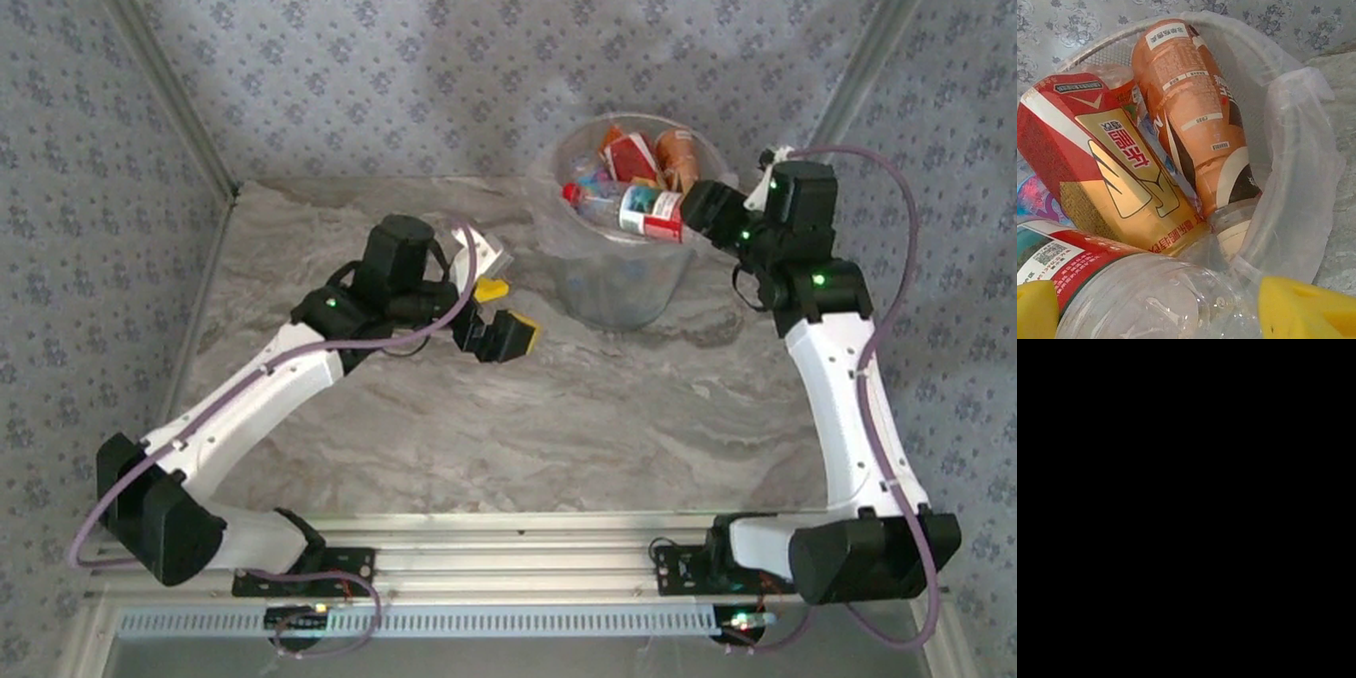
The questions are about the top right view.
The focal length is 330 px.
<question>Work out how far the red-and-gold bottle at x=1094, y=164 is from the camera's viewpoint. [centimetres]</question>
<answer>18.9 cm from the camera.</answer>
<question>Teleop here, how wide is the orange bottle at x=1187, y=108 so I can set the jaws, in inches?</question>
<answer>That'd be about 2.0 in.</answer>
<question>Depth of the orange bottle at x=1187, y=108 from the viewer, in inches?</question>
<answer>Maybe 7.9 in.</answer>
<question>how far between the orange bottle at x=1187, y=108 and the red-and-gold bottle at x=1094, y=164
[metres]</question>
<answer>They're about 0.064 m apart.</answer>
